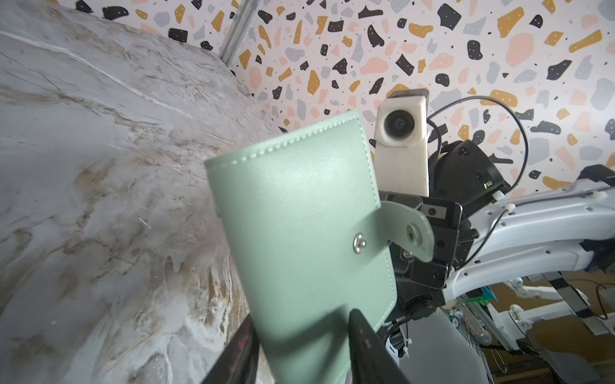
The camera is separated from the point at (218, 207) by 6.8cm.
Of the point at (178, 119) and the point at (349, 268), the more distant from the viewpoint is the point at (178, 119).
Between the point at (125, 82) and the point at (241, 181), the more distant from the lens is the point at (125, 82).
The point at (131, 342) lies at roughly 19.4cm from the camera.
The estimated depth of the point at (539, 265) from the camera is 32.1cm.
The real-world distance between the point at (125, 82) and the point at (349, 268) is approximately 46.9cm.
